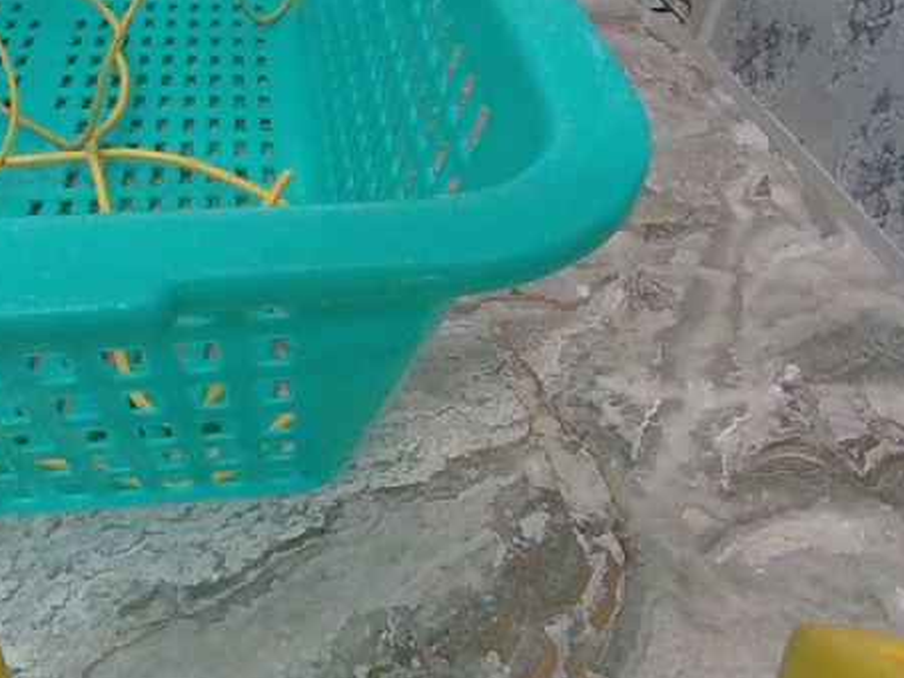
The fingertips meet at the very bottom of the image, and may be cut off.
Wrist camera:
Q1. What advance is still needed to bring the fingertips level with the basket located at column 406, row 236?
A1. 0.015m.

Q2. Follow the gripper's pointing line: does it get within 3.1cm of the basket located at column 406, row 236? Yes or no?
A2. No.

